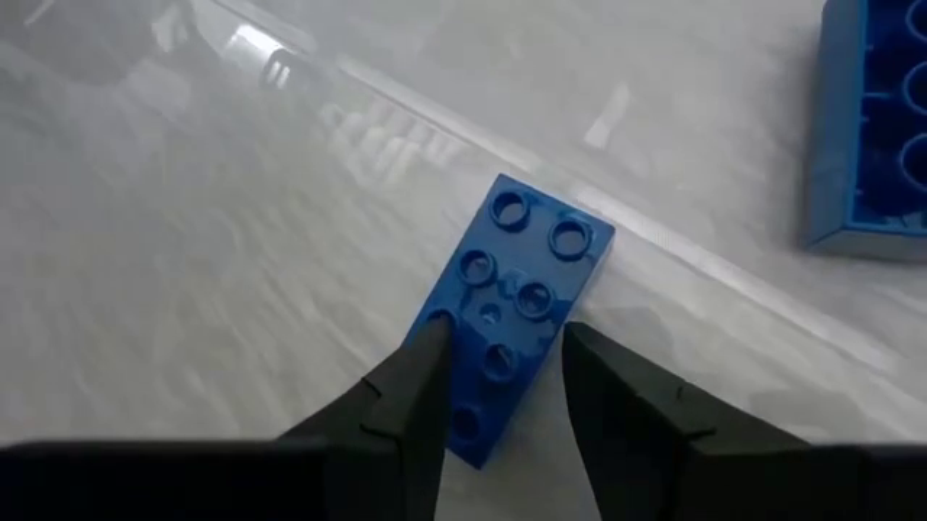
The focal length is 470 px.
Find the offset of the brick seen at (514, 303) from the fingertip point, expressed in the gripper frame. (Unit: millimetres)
Right: 2 millimeters; up: 8 millimeters; forward: 4 millimeters.
